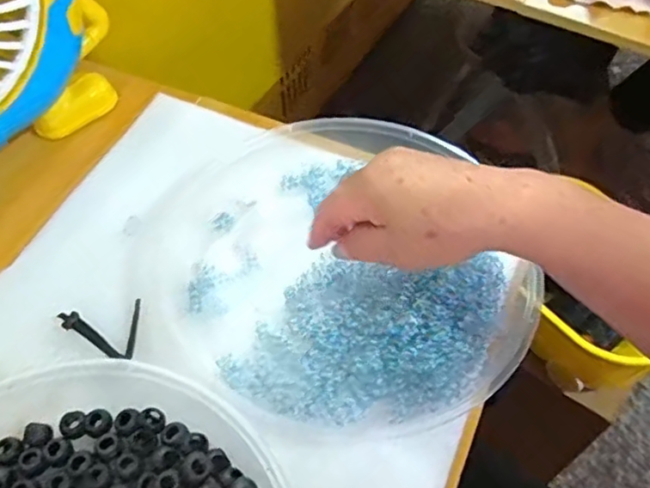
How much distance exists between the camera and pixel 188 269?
0.413 metres

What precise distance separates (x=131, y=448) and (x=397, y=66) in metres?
1.040

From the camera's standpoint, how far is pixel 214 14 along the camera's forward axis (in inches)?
30.48

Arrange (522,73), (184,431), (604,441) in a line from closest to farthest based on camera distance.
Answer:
1. (184,431)
2. (604,441)
3. (522,73)

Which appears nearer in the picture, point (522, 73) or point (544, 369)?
point (544, 369)

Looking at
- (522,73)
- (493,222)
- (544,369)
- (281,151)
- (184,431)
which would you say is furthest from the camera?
(522,73)

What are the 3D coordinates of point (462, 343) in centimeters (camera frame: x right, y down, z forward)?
(8.6, 6.2, 38.0)

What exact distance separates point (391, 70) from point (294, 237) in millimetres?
893

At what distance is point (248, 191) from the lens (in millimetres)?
456

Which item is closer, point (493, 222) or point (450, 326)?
point (493, 222)

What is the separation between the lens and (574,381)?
2.090 feet

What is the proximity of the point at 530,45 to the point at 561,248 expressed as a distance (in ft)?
2.574

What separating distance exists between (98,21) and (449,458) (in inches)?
16.70

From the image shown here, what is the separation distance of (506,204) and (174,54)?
0.591 m

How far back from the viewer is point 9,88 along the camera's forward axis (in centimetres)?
45.1

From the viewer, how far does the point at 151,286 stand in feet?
1.337

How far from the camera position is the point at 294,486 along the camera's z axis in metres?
0.327

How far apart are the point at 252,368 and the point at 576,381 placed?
41.0 centimetres

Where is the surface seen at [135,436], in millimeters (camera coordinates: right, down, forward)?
(-105, 107, 340)

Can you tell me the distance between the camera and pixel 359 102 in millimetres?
1303

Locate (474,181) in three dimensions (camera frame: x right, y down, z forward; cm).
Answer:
(7.6, -3.2, 31.1)

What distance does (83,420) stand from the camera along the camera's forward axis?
34.9 centimetres

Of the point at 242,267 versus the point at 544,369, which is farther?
the point at 544,369
